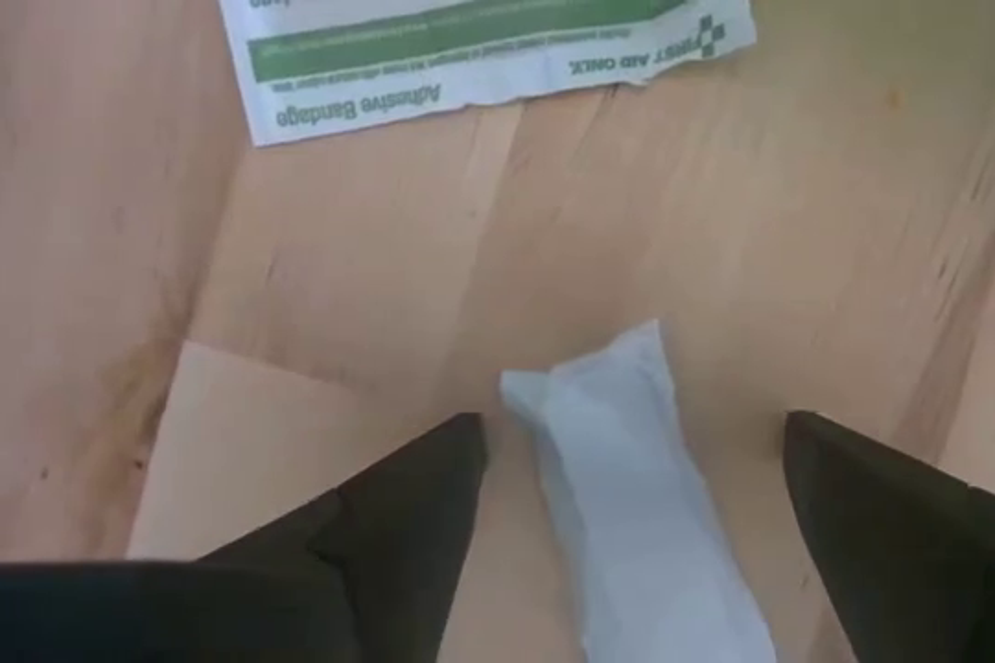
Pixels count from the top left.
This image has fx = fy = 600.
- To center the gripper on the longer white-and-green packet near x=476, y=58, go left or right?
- Left.
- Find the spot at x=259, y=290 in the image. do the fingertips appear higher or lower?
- Lower.
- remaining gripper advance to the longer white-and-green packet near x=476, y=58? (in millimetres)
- 18 mm.
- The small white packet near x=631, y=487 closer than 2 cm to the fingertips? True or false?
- True.
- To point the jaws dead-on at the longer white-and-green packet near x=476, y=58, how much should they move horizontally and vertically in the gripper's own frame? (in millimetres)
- Left 29 mm, up 64 mm.
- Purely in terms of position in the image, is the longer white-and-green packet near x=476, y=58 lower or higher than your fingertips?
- Higher.
